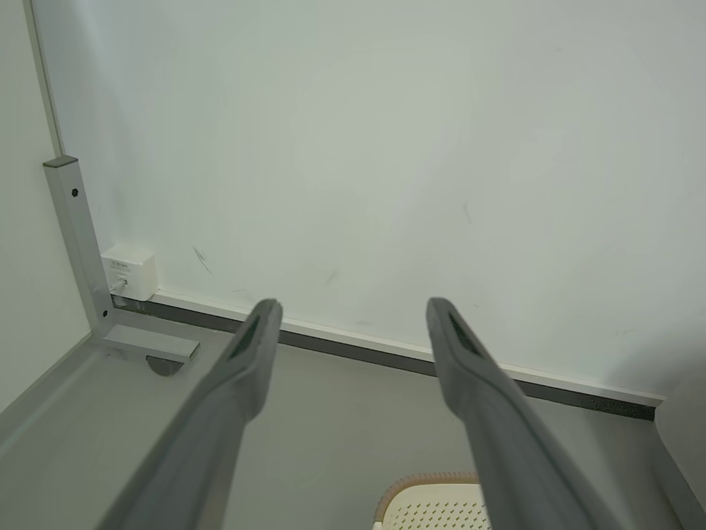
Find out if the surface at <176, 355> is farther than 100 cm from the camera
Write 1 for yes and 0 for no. 0
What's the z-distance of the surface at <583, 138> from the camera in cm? 49.6
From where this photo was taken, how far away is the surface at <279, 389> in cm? 64.5
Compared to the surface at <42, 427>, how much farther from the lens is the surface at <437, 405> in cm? 16.9
